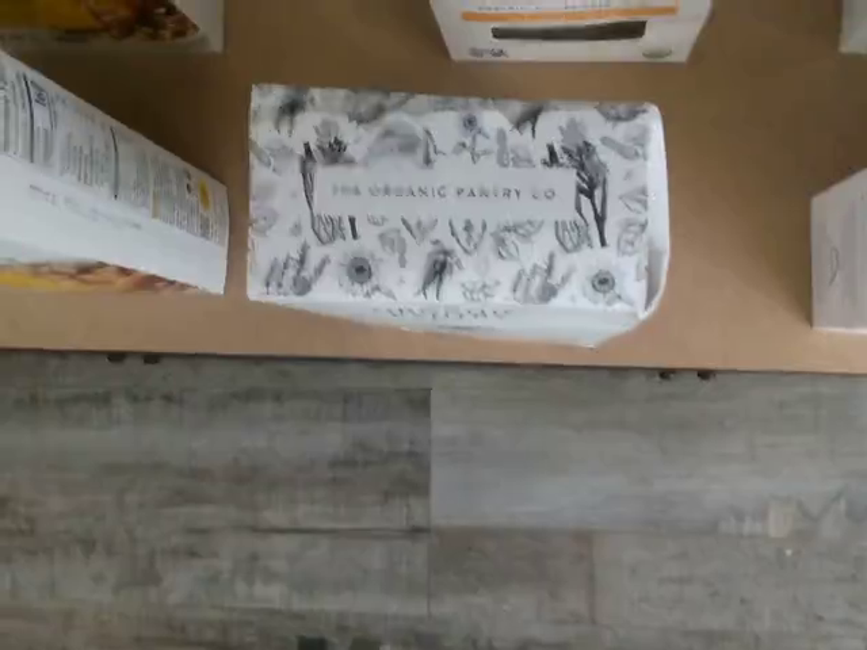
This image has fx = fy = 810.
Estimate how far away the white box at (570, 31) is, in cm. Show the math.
True span ≈ 11.7 cm
Endpoints: (442, 31), (701, 31)
Span in pixels = 701 − 442 = 259 px
Distance from the camera = focal length × true span ÷ span in pixels = 810 × 11.7 ÷ 259 = 36.6 cm
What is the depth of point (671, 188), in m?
0.412
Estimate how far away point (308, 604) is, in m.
0.498
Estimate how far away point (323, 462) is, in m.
0.501
